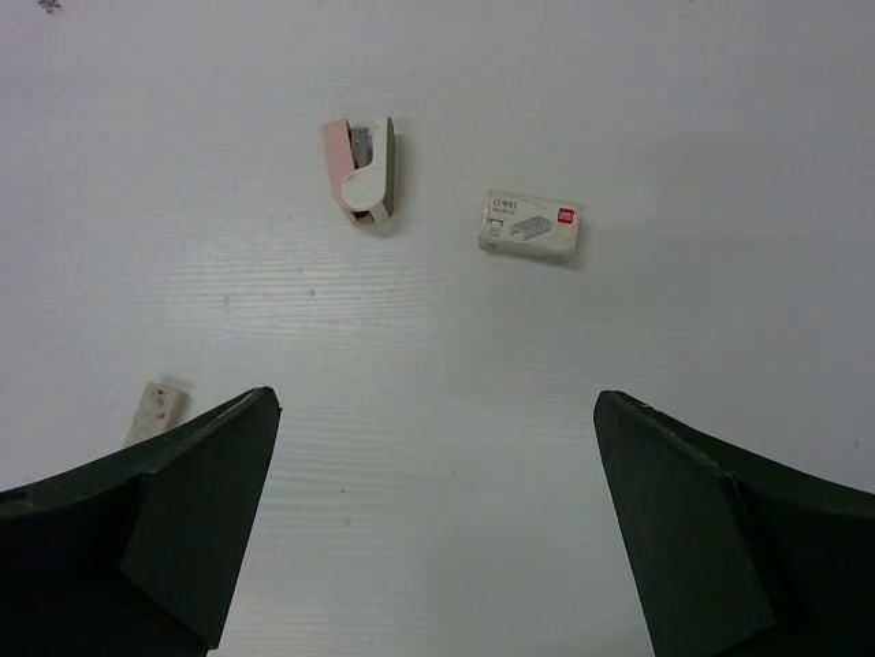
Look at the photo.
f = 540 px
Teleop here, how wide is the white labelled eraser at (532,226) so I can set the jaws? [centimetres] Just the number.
3.2
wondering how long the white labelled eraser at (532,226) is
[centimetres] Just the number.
5.3
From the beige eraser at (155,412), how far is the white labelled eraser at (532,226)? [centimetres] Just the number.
23.6
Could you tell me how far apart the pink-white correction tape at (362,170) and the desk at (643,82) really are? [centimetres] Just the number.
18.2
